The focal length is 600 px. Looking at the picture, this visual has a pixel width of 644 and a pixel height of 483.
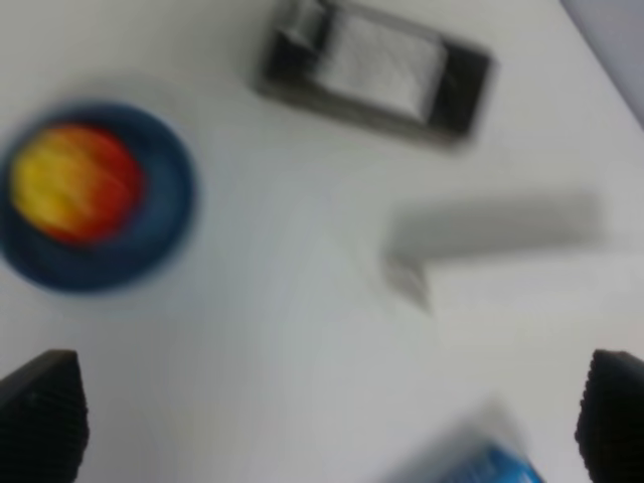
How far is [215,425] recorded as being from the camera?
1.236 feet

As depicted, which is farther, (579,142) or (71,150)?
(579,142)

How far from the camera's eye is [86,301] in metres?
0.374

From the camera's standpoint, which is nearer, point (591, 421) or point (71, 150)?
point (591, 421)

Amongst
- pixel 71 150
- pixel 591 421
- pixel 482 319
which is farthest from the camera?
pixel 482 319

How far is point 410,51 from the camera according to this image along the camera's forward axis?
41.3 centimetres

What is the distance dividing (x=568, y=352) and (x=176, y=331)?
264 millimetres

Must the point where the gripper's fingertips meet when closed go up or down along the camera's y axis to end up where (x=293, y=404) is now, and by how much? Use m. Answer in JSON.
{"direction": "down", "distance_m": 0.070}

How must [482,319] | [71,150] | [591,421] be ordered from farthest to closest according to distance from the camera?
1. [482,319]
2. [71,150]
3. [591,421]

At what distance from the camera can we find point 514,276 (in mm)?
423

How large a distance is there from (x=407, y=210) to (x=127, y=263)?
0.187 m

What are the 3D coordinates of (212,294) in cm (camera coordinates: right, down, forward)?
(-6.8, 3.1, 38.7)

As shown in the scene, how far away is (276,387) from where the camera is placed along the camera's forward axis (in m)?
0.386

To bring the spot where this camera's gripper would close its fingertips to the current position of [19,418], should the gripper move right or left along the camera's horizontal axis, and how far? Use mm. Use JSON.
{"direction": "left", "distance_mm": 51}

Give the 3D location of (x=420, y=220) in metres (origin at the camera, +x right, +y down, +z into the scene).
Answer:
(0.069, -0.017, 0.418)

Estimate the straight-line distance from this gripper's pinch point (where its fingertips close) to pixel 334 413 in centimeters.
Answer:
28.0

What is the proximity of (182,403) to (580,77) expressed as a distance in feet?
1.203

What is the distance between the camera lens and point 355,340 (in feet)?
1.305

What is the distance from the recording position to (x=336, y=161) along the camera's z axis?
414mm

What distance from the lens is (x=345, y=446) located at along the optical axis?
1.273 ft

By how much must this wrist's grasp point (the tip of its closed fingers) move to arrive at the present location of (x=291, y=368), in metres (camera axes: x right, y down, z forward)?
(-0.023, 0.048, 0.269)

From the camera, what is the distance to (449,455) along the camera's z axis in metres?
0.397

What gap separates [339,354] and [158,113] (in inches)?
7.77

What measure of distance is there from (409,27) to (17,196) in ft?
0.912

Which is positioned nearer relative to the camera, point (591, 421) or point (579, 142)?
point (591, 421)

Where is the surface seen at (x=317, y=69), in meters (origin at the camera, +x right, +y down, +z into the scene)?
(-0.002, -0.115, 0.399)

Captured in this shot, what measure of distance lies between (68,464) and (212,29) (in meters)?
0.354
